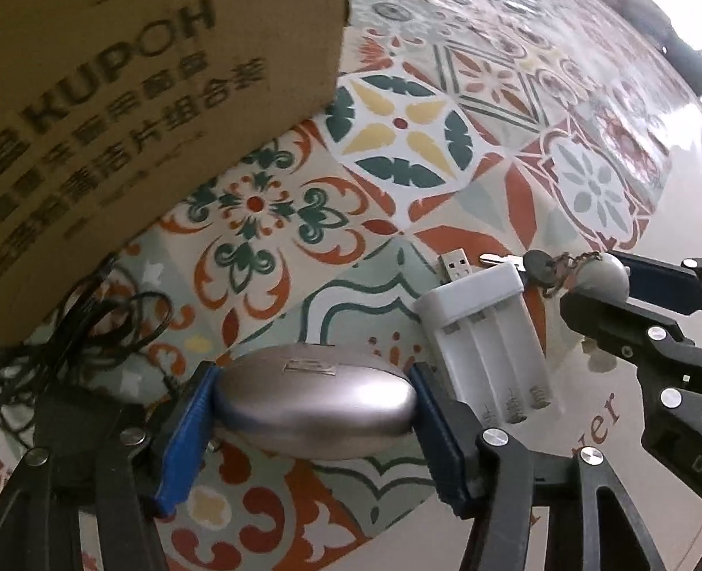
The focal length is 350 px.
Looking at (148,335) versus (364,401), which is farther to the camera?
(148,335)

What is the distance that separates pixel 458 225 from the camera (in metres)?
0.16

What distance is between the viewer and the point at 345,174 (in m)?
0.17

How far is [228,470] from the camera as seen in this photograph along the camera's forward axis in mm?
122

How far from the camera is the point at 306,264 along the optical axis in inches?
5.91

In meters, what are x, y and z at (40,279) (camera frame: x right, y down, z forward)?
(-0.129, -0.002, 0.105)

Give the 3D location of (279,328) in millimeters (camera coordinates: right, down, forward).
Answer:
(-29, 18, 141)

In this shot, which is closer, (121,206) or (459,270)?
(121,206)

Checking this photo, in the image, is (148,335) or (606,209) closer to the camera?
(148,335)

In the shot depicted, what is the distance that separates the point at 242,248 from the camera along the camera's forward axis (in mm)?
148

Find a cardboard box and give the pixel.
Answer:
(87, 79)

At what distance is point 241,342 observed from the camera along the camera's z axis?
13.7cm

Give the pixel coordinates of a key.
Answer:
(537, 267)

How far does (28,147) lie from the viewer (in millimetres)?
64

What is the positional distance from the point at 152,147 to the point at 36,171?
0.05m

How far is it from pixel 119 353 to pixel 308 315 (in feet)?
0.28

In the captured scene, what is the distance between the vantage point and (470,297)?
0.13 m

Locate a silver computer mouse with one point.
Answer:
(317, 408)

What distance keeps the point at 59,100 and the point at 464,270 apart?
0.541 feet

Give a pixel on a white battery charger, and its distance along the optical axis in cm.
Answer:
[486,342], 13.5 cm

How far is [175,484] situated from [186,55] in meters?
0.12
